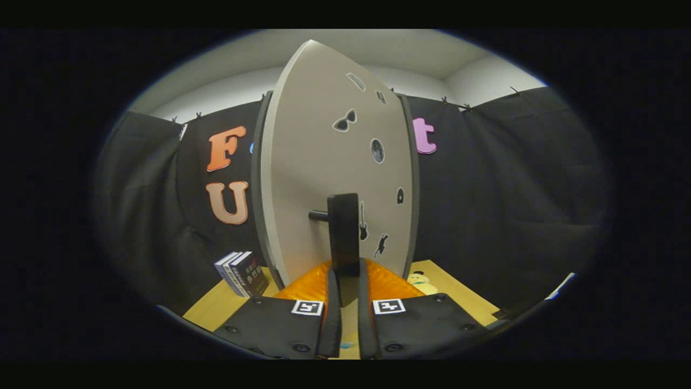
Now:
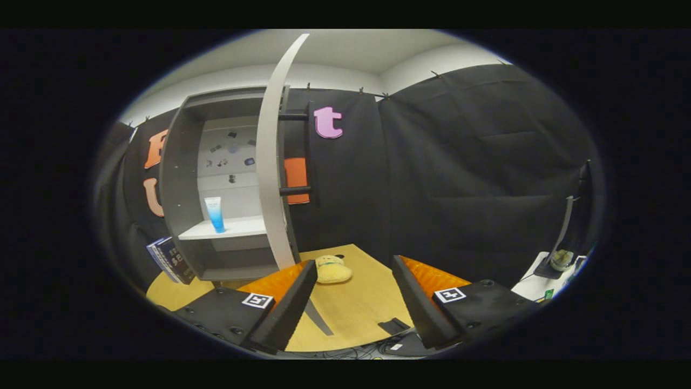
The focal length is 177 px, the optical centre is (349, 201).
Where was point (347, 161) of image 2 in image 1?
[441, 178]
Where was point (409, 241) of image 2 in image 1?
[486, 261]
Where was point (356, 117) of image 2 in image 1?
[446, 131]
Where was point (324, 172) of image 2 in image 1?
[420, 188]
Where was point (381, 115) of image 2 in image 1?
[470, 130]
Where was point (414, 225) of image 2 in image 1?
[494, 246]
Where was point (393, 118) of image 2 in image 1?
[480, 134]
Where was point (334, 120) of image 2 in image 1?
[428, 133]
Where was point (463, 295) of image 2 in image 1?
on the gripper
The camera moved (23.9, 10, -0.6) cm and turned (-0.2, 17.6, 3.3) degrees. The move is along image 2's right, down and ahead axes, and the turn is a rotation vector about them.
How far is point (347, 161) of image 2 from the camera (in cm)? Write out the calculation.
Match in image 1: (441, 178)
Lens distortion: too large to triangulate
Depth ≈ 107.2 cm
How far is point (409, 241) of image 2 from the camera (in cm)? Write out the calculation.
Match in image 1: (486, 261)
Lens distortion: too large to triangulate
Depth ≈ 108.4 cm
